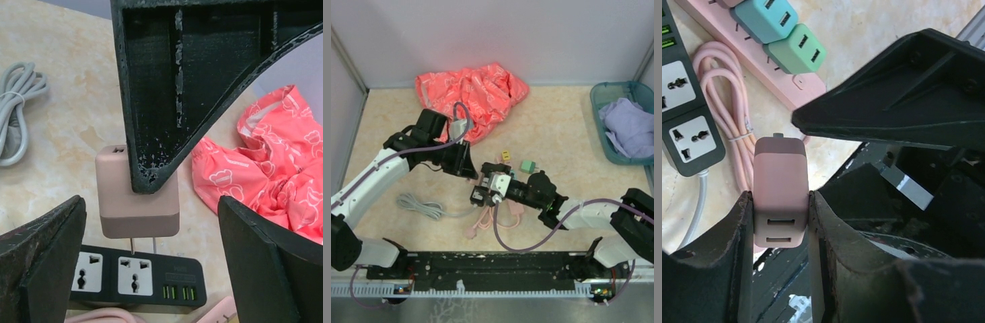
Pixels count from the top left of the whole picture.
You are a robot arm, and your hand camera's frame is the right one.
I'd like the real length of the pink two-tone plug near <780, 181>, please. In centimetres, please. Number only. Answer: 5.7
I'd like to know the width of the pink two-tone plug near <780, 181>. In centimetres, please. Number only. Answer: 2.5
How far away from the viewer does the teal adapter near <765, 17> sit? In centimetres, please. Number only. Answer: 22.6
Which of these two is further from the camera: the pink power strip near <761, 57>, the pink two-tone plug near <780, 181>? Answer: pink power strip
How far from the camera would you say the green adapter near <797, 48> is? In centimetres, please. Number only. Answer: 24.7
